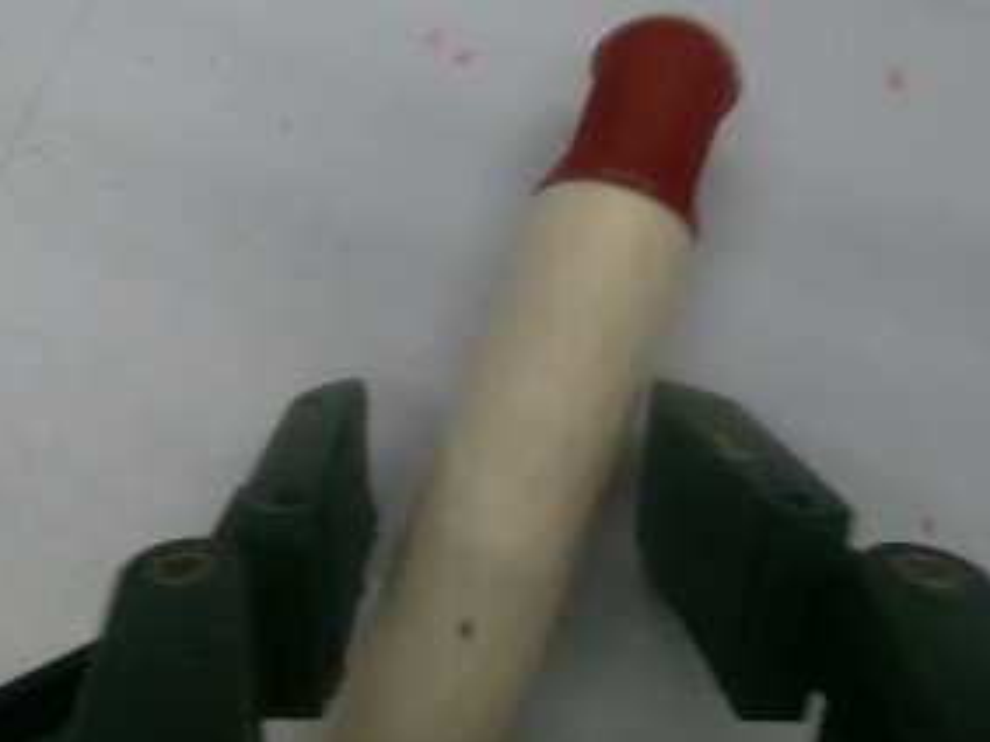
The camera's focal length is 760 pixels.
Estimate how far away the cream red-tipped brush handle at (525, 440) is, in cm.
8.8
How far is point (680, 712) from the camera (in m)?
0.10
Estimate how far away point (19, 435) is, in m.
0.12
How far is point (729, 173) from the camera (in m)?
0.12
